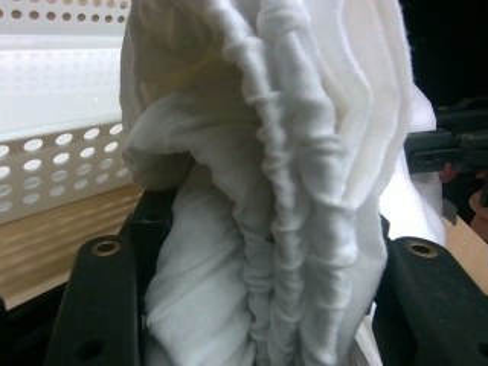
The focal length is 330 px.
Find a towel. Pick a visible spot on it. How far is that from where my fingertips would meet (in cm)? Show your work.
Where the fingertips would meet: at (243, 202), depth ~ 11.2 cm
Towel: at (269, 89), depth ~ 5.6 cm
Forward = object depth - fingertip depth = 5.6 - 11.2 = -5.6 cm
Right of the fingertips ~ -0.1 cm
Down from the fingertips ~ -2.3 cm
Straight-line distance = sqrt(forward**2 + right**2 + down**2) = sqrt((-5.6)**2 + (-0.1)**2 + (-2.3)**2) = 6.1 cm
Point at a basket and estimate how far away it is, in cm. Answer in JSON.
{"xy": [5, 112], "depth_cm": 24.8}
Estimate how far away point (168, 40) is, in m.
0.072
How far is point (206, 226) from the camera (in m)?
0.075
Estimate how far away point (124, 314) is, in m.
0.054
